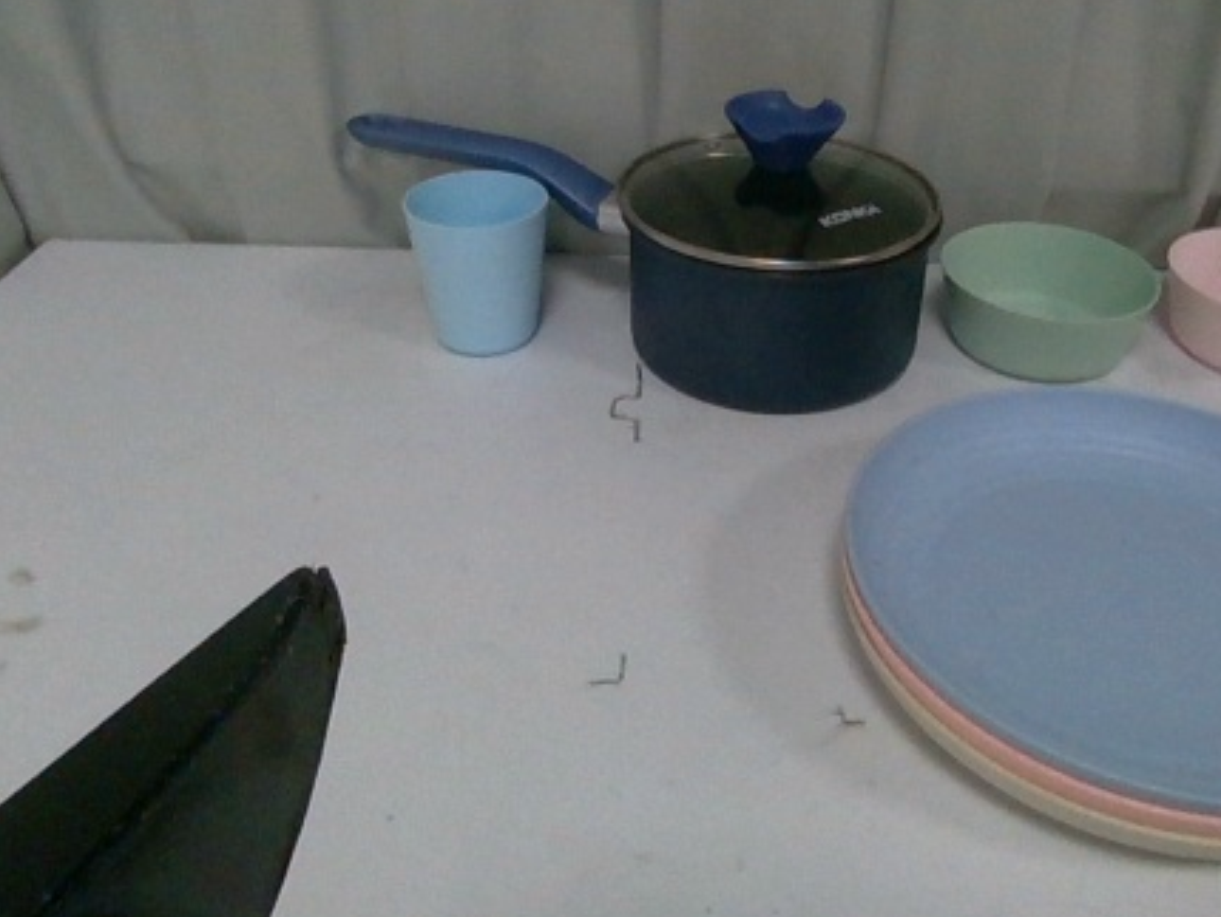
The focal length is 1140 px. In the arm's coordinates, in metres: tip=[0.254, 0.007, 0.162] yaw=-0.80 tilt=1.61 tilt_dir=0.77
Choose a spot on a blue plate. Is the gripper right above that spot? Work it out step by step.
Blue plate: pixel (1148, 583)
Going straight down, the gripper lands: below the picture
Error right in the picture ≈ 0.193 m
Error up in the picture ≈ 0.279 m
Picture right, in the arm's axes = (cos(yaw), sin(yaw)) = (cos(-0.80), sin(-0.80)) = (0.697, -0.717)
Picture up, in the arm's axes = (-sin(yaw), cos(yaw)) = (0.717, 0.697)
Move = error right × picture right + error up × picture up = 0.193 × (0.697, -0.717) + 0.279 × (0.717, 0.697) = (0.335, 0.056) m
New position = tip + move = (0.254, 0.007) + (0.335, 0.056) = (0.589, 0.063) m
Length of the move = √(0.335² + 0.056²) = 0.340 m
Lined up (within 0.02 m)? 0.340 ≥ 0.02, so no
